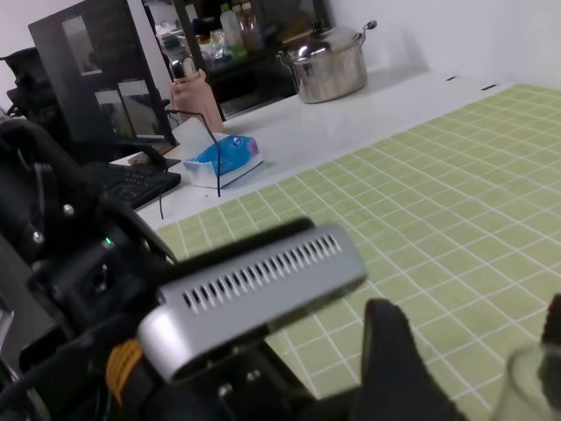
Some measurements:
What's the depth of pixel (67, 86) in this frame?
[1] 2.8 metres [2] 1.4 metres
2

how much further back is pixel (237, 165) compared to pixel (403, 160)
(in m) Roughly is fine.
0.2 metres.

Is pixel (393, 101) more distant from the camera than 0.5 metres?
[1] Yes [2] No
1

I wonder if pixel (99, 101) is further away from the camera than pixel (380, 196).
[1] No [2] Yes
2

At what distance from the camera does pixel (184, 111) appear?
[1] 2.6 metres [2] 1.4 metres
2

